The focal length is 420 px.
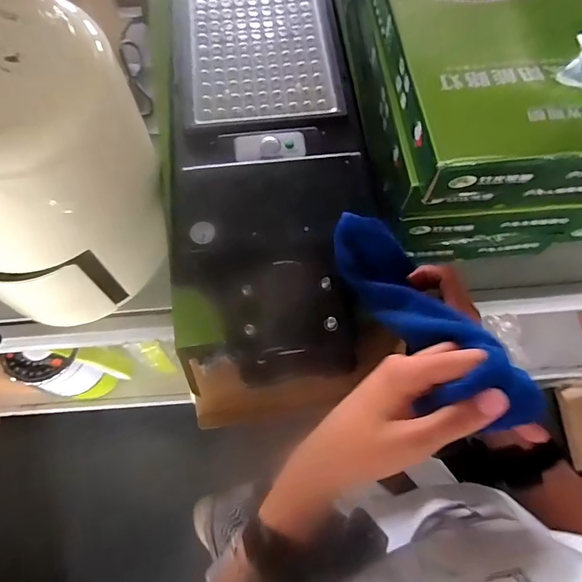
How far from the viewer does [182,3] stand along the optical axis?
555mm

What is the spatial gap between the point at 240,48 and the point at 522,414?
504mm

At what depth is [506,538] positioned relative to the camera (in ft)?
0.835

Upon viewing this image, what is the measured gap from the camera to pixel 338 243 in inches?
15.85

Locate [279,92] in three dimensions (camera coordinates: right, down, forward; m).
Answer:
(-0.017, -0.235, 0.500)

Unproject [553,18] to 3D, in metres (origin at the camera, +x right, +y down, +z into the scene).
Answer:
(0.248, -0.260, 0.423)

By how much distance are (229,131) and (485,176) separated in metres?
0.267

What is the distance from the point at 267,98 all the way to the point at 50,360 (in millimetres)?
753

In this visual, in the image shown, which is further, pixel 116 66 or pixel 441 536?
pixel 116 66

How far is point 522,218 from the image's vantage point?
494mm

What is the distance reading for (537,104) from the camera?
37.5 centimetres

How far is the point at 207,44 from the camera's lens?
52.5 cm

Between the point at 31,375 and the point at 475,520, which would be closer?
the point at 475,520

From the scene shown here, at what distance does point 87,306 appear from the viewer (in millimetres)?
497

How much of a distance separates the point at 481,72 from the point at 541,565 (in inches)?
15.29

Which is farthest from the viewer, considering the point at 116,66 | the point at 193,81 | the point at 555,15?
the point at 193,81

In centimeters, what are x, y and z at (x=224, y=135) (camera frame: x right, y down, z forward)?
(-7.7, -17.4, 46.7)

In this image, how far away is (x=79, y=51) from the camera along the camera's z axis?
1.099ft

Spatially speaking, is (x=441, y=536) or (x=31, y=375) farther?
(x=31, y=375)

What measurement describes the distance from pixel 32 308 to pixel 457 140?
48.6cm

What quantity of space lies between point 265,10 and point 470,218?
0.374 meters

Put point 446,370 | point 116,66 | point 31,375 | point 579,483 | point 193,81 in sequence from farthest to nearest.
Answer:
point 579,483
point 31,375
point 193,81
point 116,66
point 446,370

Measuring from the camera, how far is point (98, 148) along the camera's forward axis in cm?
36.2
